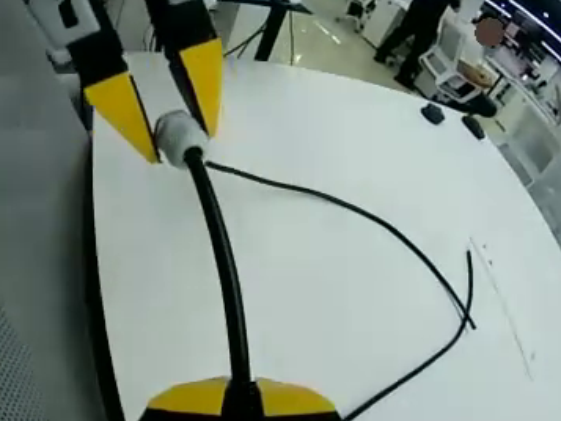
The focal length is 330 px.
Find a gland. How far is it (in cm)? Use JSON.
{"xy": [179, 139], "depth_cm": 13.1}
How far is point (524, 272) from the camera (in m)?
0.502
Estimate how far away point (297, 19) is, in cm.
324.2
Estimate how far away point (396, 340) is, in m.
0.324
